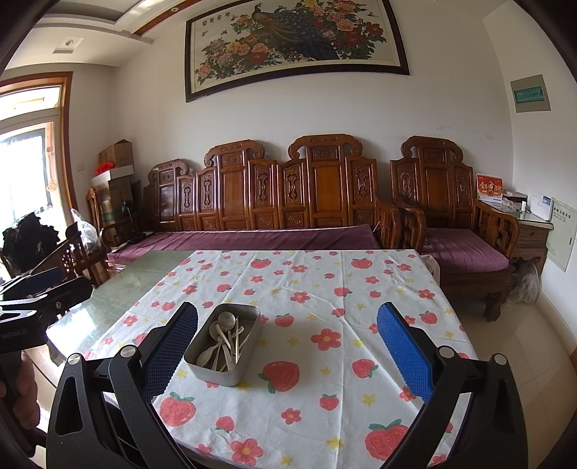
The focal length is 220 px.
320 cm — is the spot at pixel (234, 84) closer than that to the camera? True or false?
true

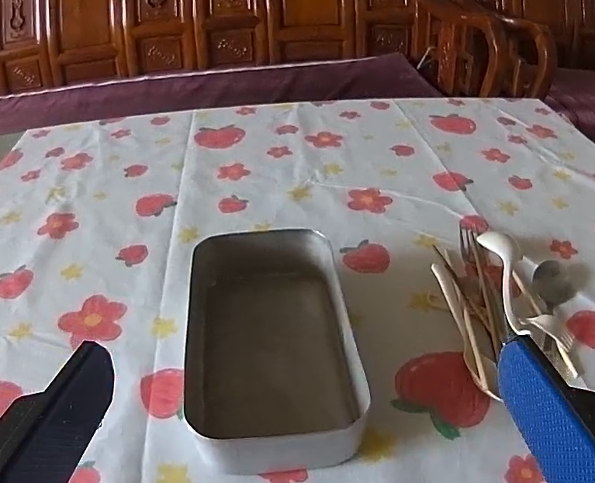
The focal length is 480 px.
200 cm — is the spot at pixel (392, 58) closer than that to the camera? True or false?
true

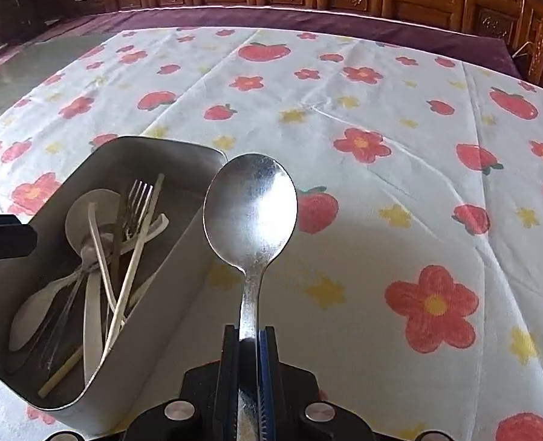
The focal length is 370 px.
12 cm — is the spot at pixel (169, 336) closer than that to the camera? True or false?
false

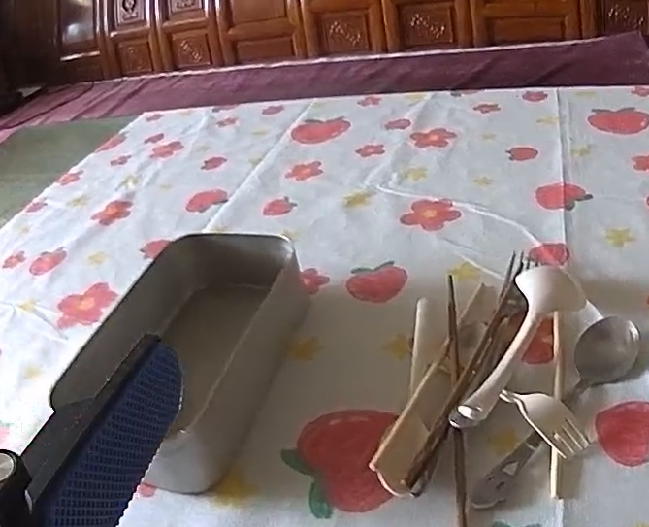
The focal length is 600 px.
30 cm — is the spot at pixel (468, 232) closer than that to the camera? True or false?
false

